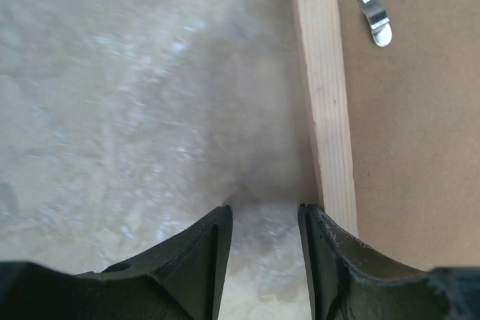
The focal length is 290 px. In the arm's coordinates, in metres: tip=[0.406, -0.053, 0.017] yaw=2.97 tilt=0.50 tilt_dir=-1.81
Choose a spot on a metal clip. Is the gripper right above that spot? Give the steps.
Metal clip: at (377, 13)
Where the gripper would land: (267, 208)
Offset right in the picture: about 0.046 m
Offset up in the picture: about 0.092 m
Picture right, in the arm's axes = (cos(yaw), sin(yaw)) = (cos(2.97), sin(2.97)) = (-0.985, 0.171)
Picture up, in the arm's axes = (-sin(yaw), cos(yaw)) = (-0.171, -0.985)
Move = offset right * picture right + offset up * picture up = 0.046 * (-0.985, 0.171) + 0.092 * (-0.171, -0.985) = (-0.061, -0.083) m
Goal = tip + move = (0.406, -0.053) + (-0.061, -0.083) = (0.345, -0.136) m
Distance to move = sqrt((-0.061)^2 + (-0.083)^2) = 0.103 m
Lined up (within 0.02 m)? 0.103 >= 0.02, so no
